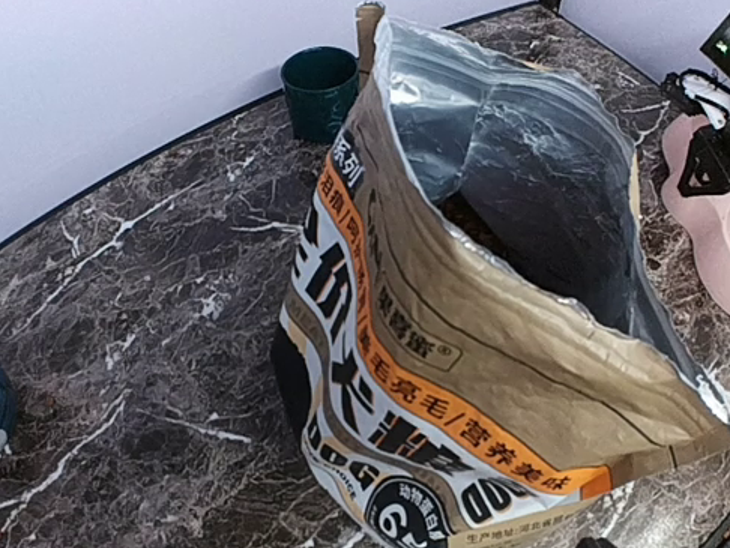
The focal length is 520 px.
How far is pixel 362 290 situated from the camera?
0.655 feet

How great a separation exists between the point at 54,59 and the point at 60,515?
0.467 meters

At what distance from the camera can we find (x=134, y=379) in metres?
0.450

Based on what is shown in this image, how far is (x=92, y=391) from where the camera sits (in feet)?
1.458

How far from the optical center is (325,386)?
9.99 inches

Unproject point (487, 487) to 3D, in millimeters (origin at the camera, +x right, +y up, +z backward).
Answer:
(53, -91, -204)

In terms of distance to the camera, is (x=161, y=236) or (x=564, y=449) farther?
(x=161, y=236)

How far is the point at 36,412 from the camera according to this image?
1.418ft

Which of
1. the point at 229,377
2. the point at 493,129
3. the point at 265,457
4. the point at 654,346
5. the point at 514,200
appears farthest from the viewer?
the point at 229,377

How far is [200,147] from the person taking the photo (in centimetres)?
60.7

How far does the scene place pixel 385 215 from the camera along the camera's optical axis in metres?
0.166

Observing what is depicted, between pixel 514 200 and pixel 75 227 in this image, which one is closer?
pixel 514 200

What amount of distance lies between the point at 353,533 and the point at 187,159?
0.463 metres

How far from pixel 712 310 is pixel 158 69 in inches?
27.15

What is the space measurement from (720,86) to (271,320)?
0.522m

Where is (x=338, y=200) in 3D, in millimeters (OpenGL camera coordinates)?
(-12, 33, -227)

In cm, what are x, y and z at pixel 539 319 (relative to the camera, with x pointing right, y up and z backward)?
(4.8, -1.2, -13.6)

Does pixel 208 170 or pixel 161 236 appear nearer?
pixel 161 236

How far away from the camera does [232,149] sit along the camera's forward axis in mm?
604

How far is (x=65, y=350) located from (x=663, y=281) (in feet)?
2.078

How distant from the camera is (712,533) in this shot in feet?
1.152

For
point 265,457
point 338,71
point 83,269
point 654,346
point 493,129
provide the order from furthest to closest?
point 338,71 > point 83,269 > point 265,457 > point 493,129 > point 654,346

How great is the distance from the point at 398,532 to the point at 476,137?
20.1 cm
